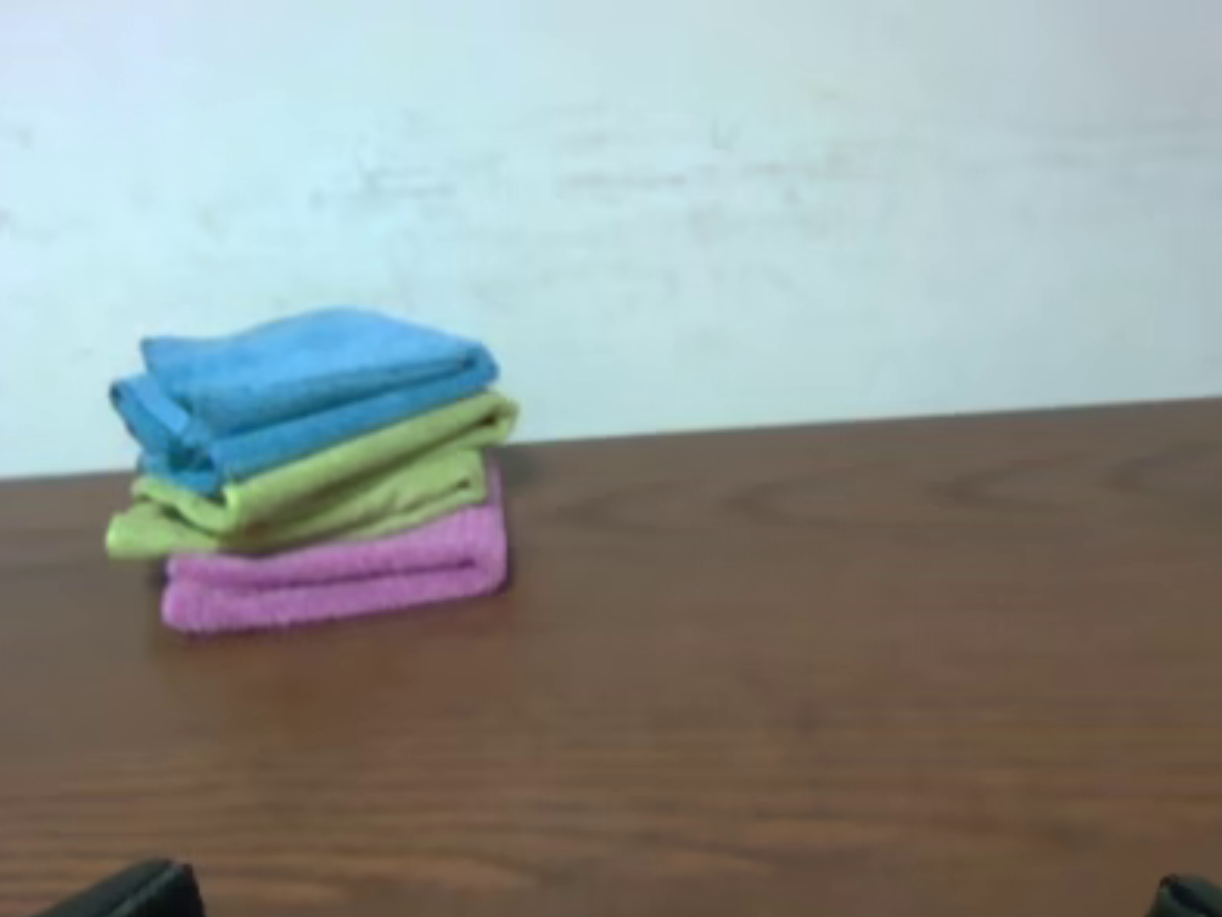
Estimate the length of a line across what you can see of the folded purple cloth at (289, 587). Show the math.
True span ≈ 15.7 cm
Opposite edges: (167, 623), (505, 526)
Apparent span = √((505 − 167)² + (623 − 526)²) = 352 px
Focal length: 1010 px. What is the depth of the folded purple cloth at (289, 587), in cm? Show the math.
Distance = focal length × true span / apparent span = 1010 × 15.7 / 352 = 45.0 cm
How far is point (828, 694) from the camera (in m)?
0.40
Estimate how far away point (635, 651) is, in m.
0.43
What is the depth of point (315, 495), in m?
0.47
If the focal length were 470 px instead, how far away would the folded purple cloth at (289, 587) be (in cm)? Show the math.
Distance = focal length × true span / apparent span = 470 × 15.7 / 352 = 21.0 cm
